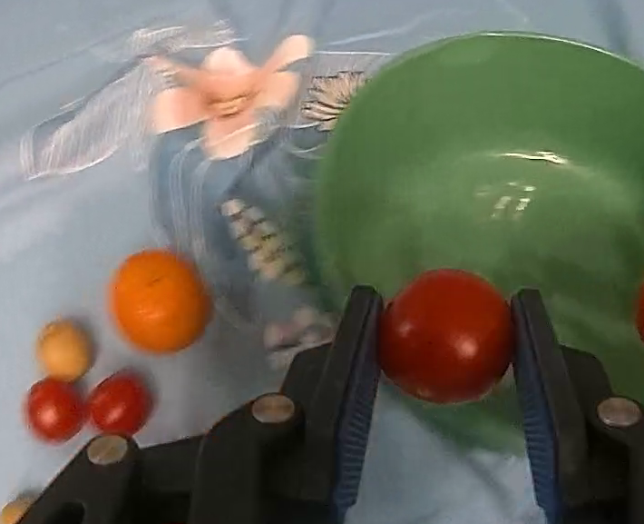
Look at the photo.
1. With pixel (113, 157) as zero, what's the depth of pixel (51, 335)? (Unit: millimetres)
Approx. -56 millimeters.
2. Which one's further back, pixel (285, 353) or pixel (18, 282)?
Pixel (18, 282).
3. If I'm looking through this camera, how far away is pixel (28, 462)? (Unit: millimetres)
Approx. 224 millimeters.
